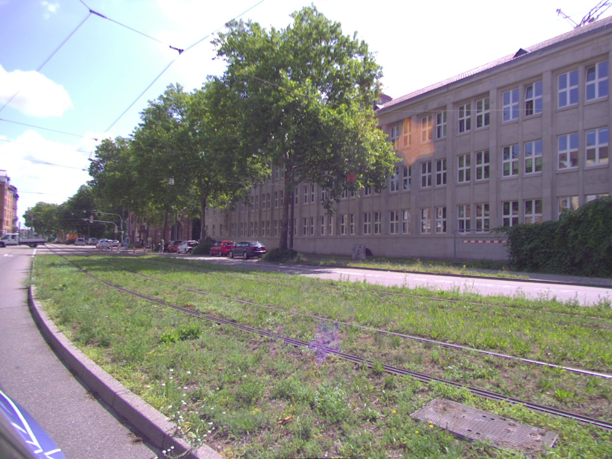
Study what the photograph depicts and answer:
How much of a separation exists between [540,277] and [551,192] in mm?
8497

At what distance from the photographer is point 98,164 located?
66.6 meters

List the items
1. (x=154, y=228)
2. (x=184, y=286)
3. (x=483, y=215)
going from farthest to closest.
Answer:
1. (x=154, y=228)
2. (x=483, y=215)
3. (x=184, y=286)

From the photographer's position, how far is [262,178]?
44.3 meters

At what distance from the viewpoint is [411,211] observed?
29.7m

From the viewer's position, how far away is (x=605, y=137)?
2179 centimetres

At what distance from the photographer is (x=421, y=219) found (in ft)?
96.7

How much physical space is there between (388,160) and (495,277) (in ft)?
40.4

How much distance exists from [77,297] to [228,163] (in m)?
16.1

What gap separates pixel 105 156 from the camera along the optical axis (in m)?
66.2

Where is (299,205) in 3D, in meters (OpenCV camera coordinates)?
(-0.67, -2.63, 43.18)

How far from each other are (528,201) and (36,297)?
24.3 meters

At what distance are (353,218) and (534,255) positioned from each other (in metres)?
23.3

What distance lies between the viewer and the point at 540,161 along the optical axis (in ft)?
73.5

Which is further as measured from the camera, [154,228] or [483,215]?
[154,228]

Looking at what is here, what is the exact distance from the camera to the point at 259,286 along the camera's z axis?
1119 cm

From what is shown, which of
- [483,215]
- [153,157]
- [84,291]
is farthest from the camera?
[153,157]

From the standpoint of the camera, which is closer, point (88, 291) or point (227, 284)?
point (88, 291)

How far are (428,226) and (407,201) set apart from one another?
9.16 feet

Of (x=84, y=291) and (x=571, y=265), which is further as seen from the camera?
(x=571, y=265)

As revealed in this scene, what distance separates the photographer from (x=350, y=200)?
36.4m

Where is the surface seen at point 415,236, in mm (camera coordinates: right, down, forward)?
(8514, 520, 29128)

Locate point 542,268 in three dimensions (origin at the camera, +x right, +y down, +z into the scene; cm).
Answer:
(1048, 166, 1638)
